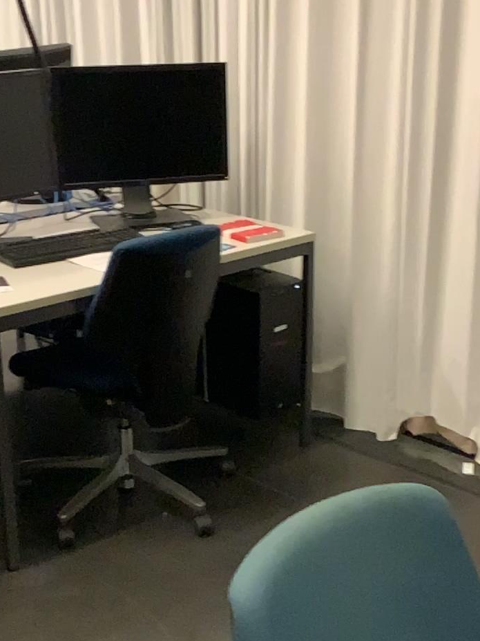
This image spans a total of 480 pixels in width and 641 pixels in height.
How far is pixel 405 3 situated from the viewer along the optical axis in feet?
10.9

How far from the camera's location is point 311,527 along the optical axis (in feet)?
3.75

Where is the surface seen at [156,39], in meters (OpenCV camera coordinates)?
(-0.31, -1.03, 4.13)

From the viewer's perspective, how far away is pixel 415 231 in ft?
11.3

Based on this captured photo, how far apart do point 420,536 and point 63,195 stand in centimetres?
240

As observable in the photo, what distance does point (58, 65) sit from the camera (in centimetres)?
344

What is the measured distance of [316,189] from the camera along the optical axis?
3.76 metres

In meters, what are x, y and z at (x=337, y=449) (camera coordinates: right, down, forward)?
(0.33, 0.43, 3.70)

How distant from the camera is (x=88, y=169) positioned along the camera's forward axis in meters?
3.50

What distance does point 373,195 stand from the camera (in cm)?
358

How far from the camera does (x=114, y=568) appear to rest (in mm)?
2943

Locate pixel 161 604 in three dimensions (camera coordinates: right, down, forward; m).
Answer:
(-0.20, 0.72, 2.77)

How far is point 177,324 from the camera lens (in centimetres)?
298
